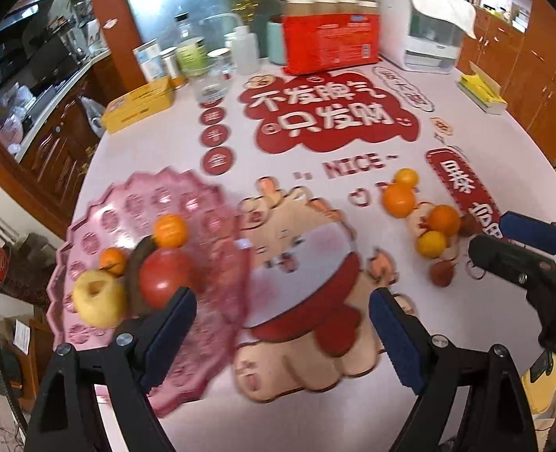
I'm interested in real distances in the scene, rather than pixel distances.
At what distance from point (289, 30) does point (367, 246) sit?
0.462 m

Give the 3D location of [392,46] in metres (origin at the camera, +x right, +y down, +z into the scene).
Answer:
(0.312, -0.491, 0.466)

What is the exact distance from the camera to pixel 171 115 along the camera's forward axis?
45.0cm

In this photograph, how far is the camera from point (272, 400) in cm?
19.6

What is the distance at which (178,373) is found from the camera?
0.178 m

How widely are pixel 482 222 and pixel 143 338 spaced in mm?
413

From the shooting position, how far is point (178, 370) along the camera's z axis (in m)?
0.181

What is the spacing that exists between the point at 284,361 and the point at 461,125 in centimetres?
55.6

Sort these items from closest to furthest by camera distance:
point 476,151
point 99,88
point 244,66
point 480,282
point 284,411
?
point 284,411 < point 480,282 < point 476,151 < point 244,66 < point 99,88

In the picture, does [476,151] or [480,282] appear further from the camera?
[476,151]

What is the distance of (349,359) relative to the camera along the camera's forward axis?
0.211 m

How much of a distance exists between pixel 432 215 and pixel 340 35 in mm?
458

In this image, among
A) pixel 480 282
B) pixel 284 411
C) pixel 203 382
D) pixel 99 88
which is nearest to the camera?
pixel 203 382

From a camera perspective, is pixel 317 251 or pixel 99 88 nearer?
pixel 317 251

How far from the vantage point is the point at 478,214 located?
276 mm

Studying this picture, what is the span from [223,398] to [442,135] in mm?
542

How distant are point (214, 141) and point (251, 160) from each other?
0.090 meters

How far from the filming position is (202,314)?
22.9 cm

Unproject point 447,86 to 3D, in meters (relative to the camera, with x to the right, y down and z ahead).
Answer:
(0.477, -0.394, 0.470)

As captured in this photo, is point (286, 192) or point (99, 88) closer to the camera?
point (286, 192)

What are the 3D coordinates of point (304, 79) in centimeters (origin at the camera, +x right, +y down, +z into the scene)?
(5.9, -33.2, 47.5)

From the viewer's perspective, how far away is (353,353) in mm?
214

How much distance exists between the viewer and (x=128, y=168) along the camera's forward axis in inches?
14.98
